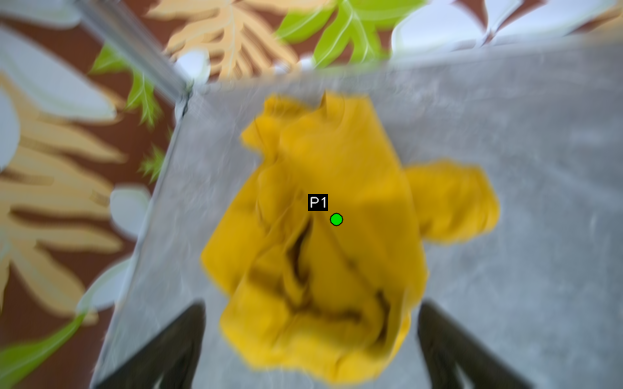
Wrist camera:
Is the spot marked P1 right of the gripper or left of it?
right

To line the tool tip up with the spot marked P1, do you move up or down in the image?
up

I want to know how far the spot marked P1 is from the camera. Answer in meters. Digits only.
0.125

